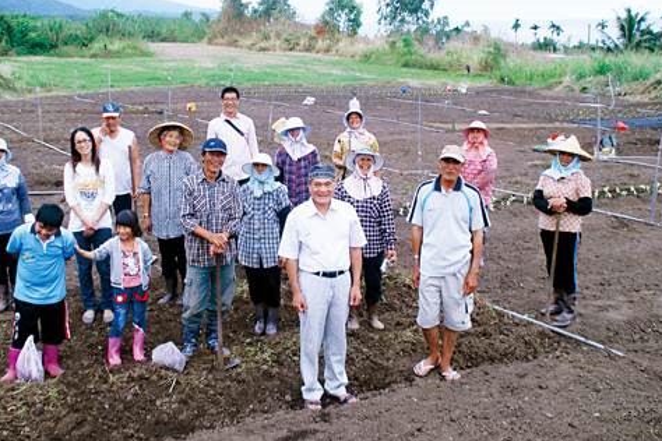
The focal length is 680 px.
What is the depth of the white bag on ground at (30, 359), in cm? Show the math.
Edges: (30, 335), (30, 382)
Real size ≈ 30.5 cm
Size in pixels = 382 - 335 = 47 px
Depth = focal length * real size / size in pixels = 680 * 30.5 / 47 = 441.3 cm
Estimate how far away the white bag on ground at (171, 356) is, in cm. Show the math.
Edges: (151, 358), (186, 358)
Real size ≈ 23.9 cm
Size in pixels = 186 - 151 = 35 px
Depth = focal length * real size / size in pixels = 680 * 23.9 / 35 = 464.3 cm
